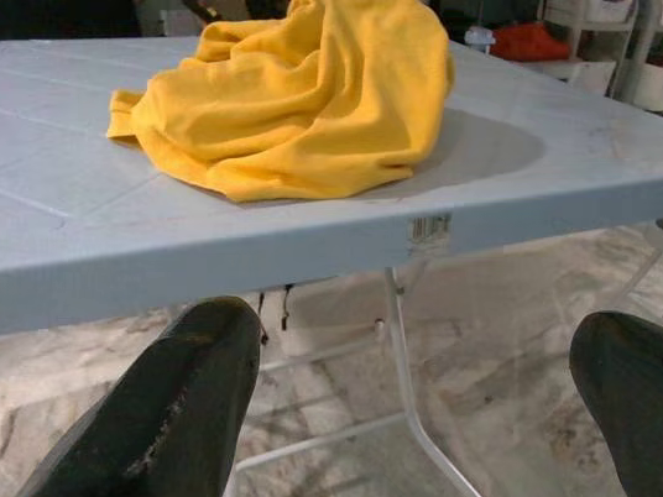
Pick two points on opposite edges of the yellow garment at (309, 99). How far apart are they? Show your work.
Actual size ≈ 26.8 cm
Edges: (110, 105), (446, 95)
Size in pixels = √((446 − 110)² + (105 − 95)²) = 336 px
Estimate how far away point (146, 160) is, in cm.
41.3
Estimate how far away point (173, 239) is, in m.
0.308
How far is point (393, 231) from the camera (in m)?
0.342
